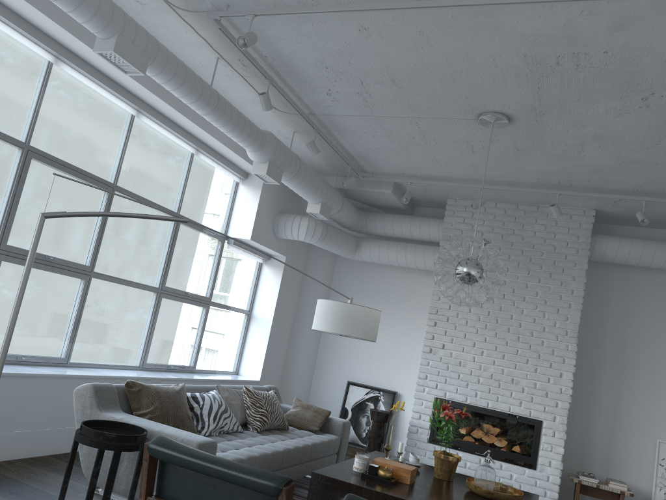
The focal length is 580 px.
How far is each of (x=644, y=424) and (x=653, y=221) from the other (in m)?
2.24

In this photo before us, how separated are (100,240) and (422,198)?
13.2ft

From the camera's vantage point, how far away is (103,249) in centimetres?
2137

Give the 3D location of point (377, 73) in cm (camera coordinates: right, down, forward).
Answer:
(33, -132, 432)

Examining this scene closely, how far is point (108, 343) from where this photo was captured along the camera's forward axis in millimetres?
22150

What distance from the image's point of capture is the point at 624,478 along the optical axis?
6.27 m

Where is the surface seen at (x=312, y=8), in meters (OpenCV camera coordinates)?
(-0.13, -1.47, 3.52)

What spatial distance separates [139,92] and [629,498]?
6.40 metres

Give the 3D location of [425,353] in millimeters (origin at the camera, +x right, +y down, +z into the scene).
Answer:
(1079, 1209, 6762)

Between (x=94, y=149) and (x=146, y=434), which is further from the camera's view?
(x=94, y=149)

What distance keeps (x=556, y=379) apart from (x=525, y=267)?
49.4 inches

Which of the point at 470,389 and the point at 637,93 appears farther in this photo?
the point at 470,389

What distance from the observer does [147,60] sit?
3.76 m

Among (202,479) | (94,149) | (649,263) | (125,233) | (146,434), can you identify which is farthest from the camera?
(125,233)

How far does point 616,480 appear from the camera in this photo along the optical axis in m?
6.07

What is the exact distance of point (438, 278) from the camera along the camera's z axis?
444 cm

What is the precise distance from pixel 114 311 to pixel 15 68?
367 inches

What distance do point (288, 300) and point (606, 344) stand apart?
3.86 metres

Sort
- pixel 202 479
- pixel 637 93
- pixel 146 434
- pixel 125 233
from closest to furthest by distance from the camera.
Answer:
pixel 202 479 → pixel 146 434 → pixel 637 93 → pixel 125 233

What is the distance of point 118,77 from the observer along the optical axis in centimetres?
461

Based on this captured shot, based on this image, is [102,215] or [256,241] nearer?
[102,215]

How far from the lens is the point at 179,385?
409cm

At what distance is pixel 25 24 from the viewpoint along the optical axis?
3.93 metres
